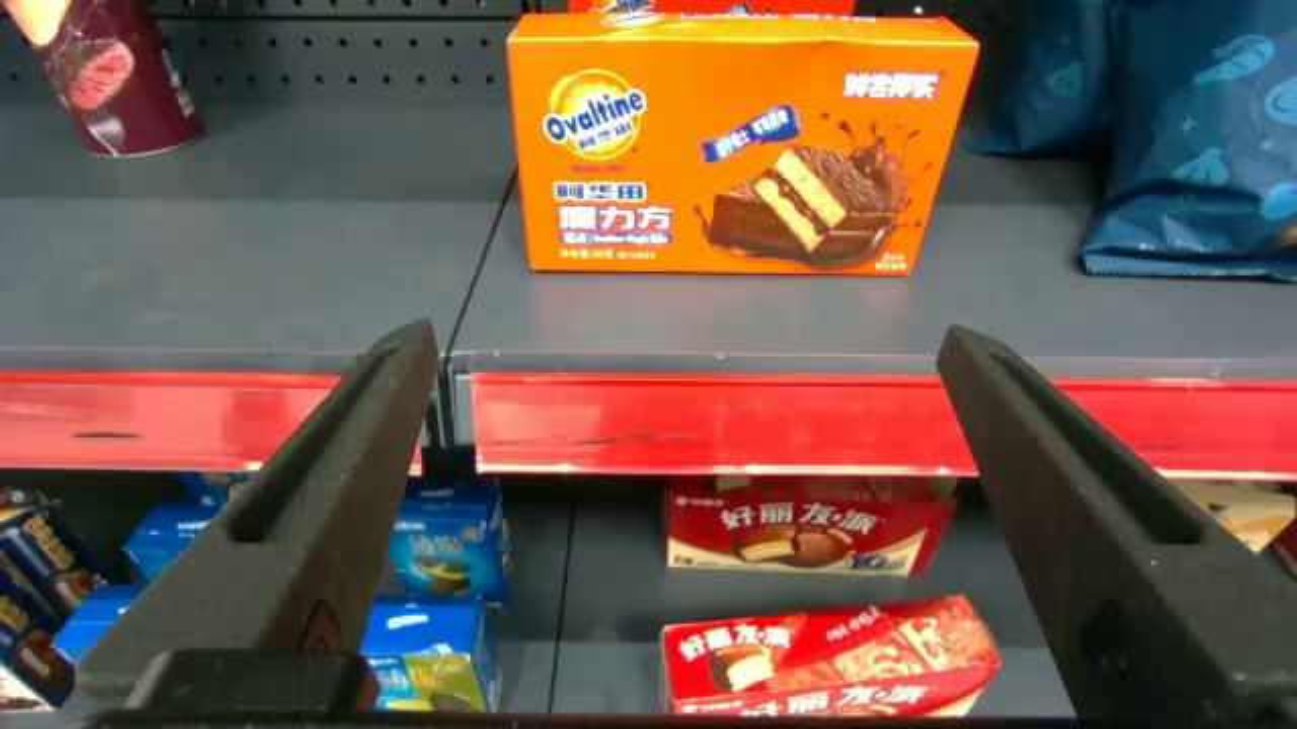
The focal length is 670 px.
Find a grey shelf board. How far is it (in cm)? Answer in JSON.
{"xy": [633, 596], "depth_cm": 66.0}
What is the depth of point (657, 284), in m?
0.30
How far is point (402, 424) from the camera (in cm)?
10.7
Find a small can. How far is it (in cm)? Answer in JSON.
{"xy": [96, 39], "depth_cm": 36.5}
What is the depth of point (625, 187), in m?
0.28
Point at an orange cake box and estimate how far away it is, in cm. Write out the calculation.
Pixel: (736, 138)
Opposite edges: (518, 140), (950, 146)
Size in pixels = sqrt((950 - 518)**2 + (146 - 140)**2) = 432 px
Actual size ~ 17.6 cm
Depth = focal length * actual size / size in pixels = 670 * 17.6 / 432 = 27.3 cm
